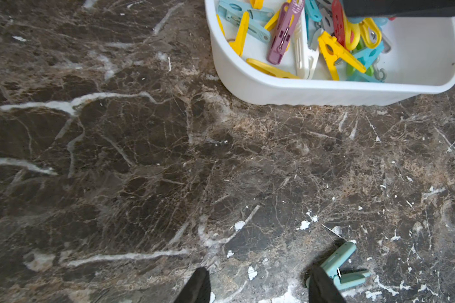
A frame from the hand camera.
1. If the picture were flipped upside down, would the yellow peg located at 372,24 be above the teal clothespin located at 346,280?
no
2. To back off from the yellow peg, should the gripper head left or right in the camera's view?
left
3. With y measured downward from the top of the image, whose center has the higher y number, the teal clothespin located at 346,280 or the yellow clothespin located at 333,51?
the teal clothespin
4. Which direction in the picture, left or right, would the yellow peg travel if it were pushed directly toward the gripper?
left
